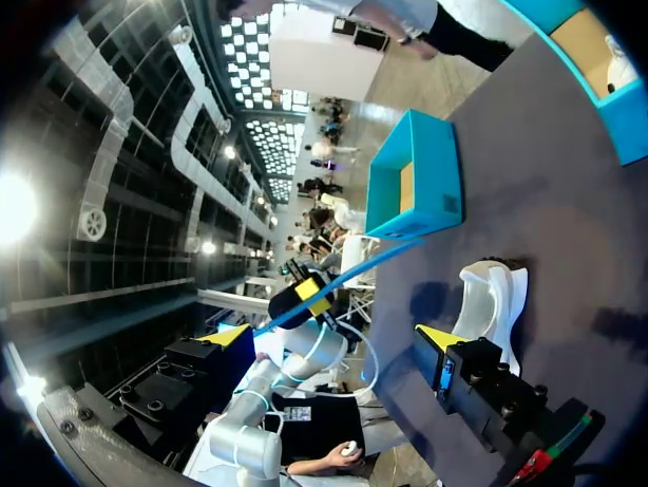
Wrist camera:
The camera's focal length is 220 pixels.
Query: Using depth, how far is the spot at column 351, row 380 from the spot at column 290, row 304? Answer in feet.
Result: 13.0
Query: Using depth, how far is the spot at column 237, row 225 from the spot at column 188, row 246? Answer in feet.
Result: 7.4
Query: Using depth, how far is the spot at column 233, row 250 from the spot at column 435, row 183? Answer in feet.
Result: 27.3
